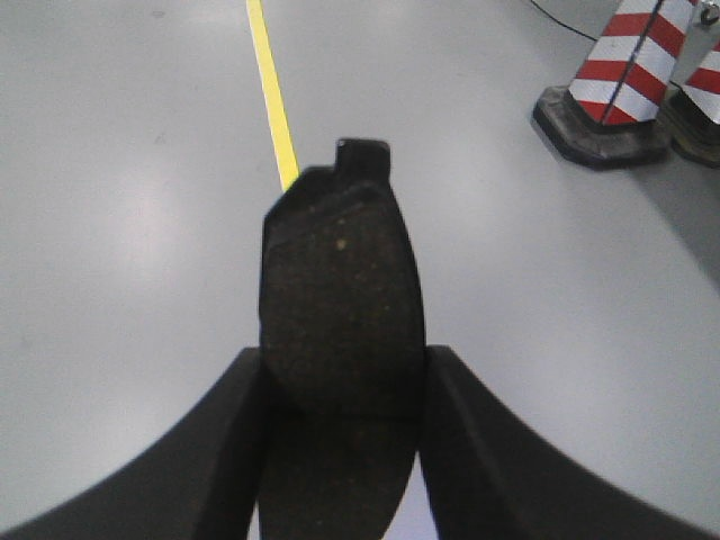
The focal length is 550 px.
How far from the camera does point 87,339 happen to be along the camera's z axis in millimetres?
1253

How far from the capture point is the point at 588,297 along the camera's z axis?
4.619 ft

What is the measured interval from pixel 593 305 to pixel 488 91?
3.028ft

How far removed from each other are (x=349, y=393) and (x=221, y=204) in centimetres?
147.4

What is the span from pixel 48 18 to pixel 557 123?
1908 mm

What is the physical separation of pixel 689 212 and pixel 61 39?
2186 mm

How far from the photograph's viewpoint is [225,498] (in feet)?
0.305

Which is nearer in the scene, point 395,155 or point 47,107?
point 395,155

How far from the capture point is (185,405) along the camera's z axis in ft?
3.787

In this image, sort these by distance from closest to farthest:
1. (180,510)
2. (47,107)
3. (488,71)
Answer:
(180,510), (47,107), (488,71)

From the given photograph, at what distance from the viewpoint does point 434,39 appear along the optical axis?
7.213 feet

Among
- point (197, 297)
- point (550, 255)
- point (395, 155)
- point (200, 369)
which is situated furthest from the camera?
point (395, 155)

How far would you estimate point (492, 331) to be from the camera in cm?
132.4

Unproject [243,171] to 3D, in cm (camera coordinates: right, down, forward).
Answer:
(-29.3, -22.4, 164.0)

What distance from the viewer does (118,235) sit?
1.455 metres

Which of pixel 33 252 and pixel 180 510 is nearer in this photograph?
pixel 180 510

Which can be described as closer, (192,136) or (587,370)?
(587,370)

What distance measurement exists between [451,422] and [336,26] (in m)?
2.307

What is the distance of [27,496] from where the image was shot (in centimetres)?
103.4

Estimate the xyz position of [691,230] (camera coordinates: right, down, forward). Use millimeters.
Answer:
(989, -50, 1585)

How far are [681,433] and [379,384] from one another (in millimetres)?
1325

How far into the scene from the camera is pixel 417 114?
1.874 meters

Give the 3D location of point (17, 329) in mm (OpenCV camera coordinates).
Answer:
(-729, 183, 1263)
